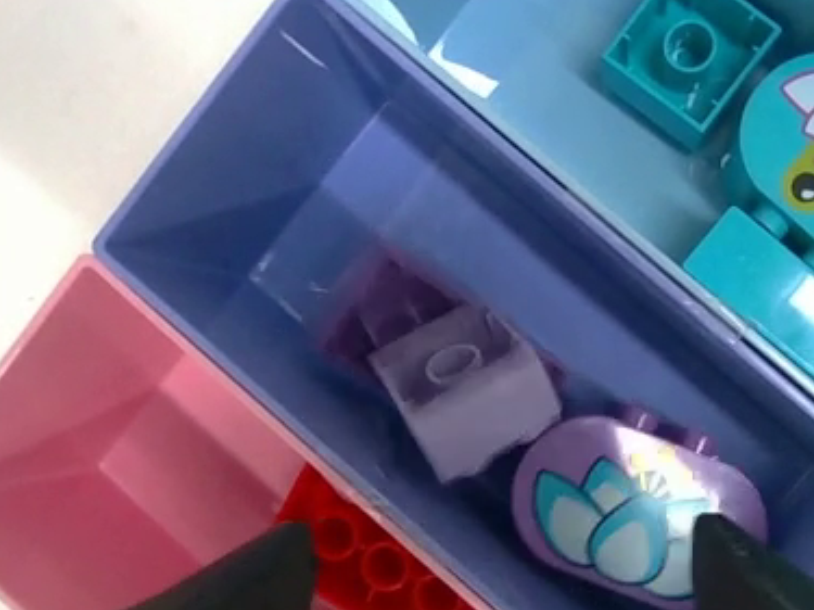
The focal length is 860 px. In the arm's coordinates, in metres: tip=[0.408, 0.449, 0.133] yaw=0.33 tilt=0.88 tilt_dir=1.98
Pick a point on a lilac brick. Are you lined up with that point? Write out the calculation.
Lilac brick: pixel (463, 394)
Where the gripper would land if lowered straight down: (534, 506)
Gap right in the image ≈ -0.015 m
Gap up in the image ≈ 0.026 m
Image right, in the arm's axes = (cos(yaw), sin(yaw)) = (cos(0.33), sin(0.33)) = (0.946, 0.324)
Image up, in the arm's axes = (-sin(yaw), cos(yaw)) = (-0.324, 0.946)
Move = gap right × image right + gap up × image up = -0.015 × (0.946, 0.324) + 0.026 × (-0.324, 0.946) = (-0.023, 0.020) m
Target = tip + move = (0.408, 0.449) + (-0.023, 0.020) = (0.385, 0.469) m
Distance to move = √((-0.023)² + 0.020²) = 0.030 m
Lined up (within 0.02 m)? 0.030 ≥ 0.02, so no
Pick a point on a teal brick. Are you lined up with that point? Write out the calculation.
Teal brick: pixel (691, 46)
Where the gripper would land if lowered straight down: (534, 506)
Gap right in the image ≈ 0.039 m
Gap up in the image ≈ 0.114 m
Image right, in the arm's axes = (cos(yaw), sin(yaw)) = (cos(0.33), sin(0.33)) = (0.946, 0.324)
Image up, in the arm's axes = (-sin(yaw), cos(yaw)) = (-0.324, 0.946)
Move = gap right × image right + gap up × image up = 0.039 × (0.946, 0.324) + 0.114 × (-0.324, 0.946) = (0.000, 0.120) m
Target = tip + move = (0.408, 0.449) + (0.000, 0.120) = (0.408, 0.569) m
Distance to move = √(0.000² + 0.120²) = 0.120 m
Lined up (within 0.02 m)? 0.120 ≥ 0.02, so no
